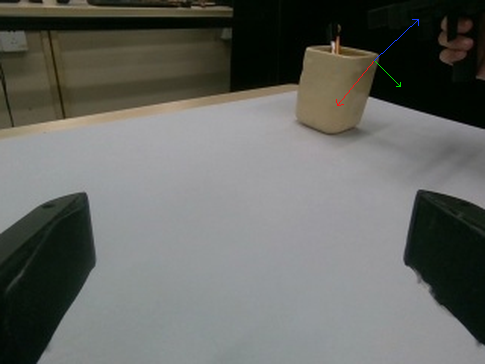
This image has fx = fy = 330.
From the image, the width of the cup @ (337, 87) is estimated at 10.1 cm.
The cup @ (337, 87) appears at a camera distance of 44.3 cm.
